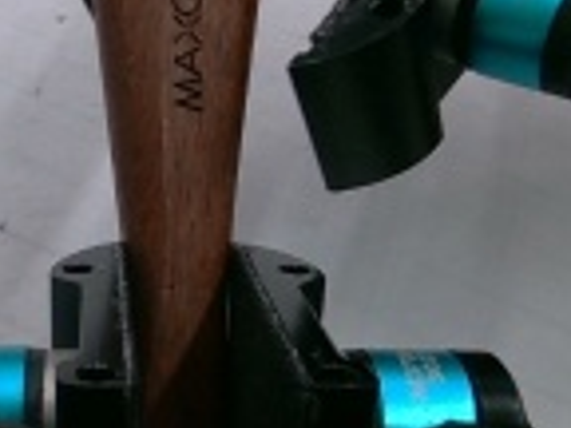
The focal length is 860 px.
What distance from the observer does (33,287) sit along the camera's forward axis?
0.174 metres

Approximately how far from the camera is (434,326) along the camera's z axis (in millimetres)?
203

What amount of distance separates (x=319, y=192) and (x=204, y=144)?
0.118m

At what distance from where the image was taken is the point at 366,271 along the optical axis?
0.206m

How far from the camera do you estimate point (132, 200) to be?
0.318 ft

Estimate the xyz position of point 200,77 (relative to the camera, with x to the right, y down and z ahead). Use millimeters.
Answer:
(-10, -16, 101)

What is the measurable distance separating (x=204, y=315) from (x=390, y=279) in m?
0.120

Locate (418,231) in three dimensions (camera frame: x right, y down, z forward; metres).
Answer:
(0.030, 0.005, 0.219)

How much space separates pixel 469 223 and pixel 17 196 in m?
0.110

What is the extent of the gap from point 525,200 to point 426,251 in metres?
0.036

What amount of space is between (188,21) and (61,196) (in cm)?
9.7

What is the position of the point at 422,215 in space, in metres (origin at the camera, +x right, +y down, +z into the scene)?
(0.032, 0.001, 0.222)

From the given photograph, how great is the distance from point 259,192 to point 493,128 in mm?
75

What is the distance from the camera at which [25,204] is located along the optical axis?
0.186 meters

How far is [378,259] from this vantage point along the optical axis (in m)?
0.209

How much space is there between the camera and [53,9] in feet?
0.736

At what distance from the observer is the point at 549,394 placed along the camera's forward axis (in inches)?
7.93

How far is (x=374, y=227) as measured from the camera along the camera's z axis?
0.215 metres
